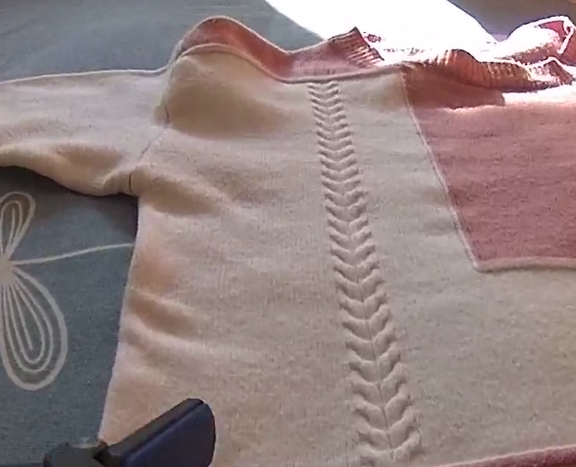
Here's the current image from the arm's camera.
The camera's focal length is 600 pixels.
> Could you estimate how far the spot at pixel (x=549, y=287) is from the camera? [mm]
247 millimeters
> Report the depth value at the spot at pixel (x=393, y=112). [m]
0.383 meters
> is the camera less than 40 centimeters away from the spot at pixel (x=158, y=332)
yes
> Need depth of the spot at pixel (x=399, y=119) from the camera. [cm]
37.6 centimeters
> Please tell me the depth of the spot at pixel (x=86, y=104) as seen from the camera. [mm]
395 millimeters
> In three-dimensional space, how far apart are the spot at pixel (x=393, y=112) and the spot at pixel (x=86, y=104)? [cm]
21.1 centimeters
